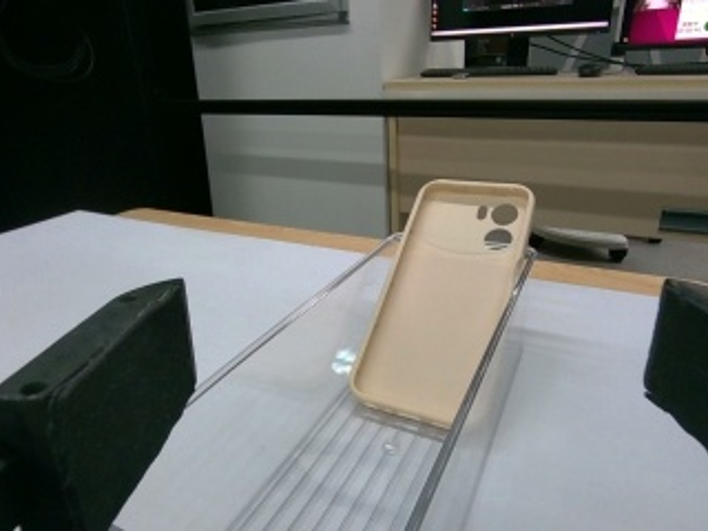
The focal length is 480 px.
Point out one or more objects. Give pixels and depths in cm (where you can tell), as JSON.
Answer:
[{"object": "beige phone case", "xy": [445, 302], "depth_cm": 29.6}, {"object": "clear tray", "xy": [288, 321]}]

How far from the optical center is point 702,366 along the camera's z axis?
0.075 m

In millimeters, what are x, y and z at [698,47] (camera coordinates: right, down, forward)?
(1021, -647, 1369)

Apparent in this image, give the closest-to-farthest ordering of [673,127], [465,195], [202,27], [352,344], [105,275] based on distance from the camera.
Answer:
[352,344], [465,195], [105,275], [673,127], [202,27]

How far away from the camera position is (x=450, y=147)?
1.478 meters

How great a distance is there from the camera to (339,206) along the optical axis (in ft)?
5.645

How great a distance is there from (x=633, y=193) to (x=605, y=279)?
39.48 inches

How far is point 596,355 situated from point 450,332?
10.9 cm

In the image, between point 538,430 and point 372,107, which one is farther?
point 372,107

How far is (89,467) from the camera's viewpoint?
64mm

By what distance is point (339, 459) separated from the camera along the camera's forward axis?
0.243m

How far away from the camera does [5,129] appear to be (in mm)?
1300

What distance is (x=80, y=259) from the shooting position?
0.534m

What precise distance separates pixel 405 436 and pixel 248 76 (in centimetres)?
163.8

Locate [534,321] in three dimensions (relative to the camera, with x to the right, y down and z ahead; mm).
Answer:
(136, 43, 357)

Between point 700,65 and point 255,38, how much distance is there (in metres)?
1.355

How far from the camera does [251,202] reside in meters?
1.911

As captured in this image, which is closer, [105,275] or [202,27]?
[105,275]
